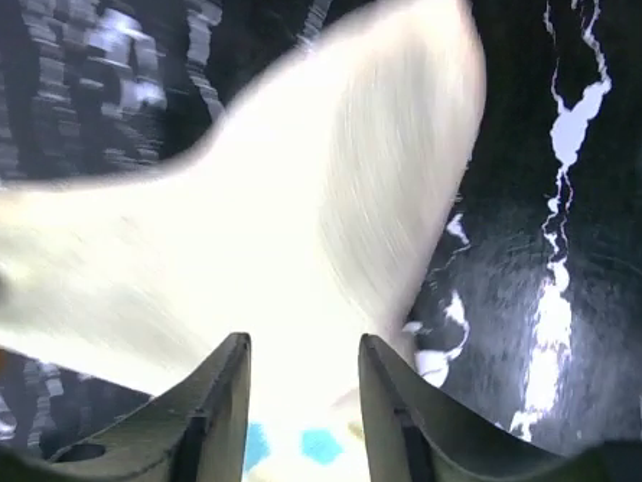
camera range to the surface at (93, 458) (inches): 3
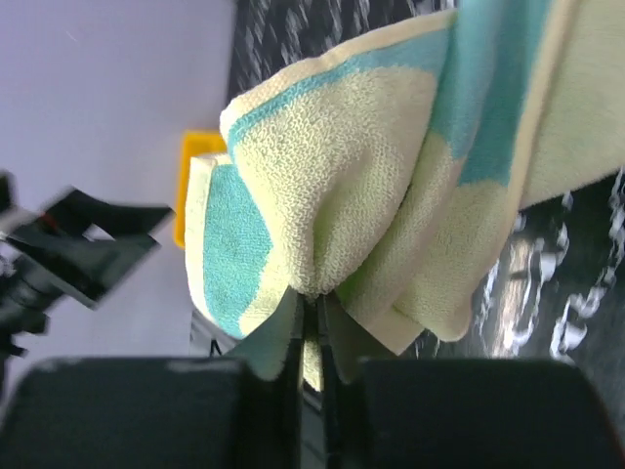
camera range to the surface at (266, 70) (inches): 27
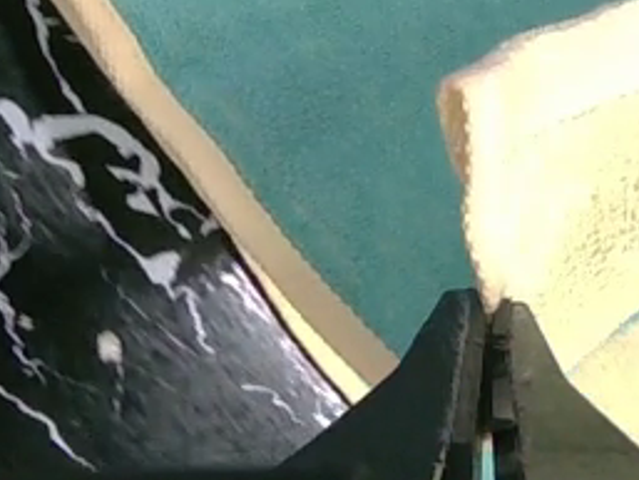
camera range to the surface at (384, 334) (inches): 9
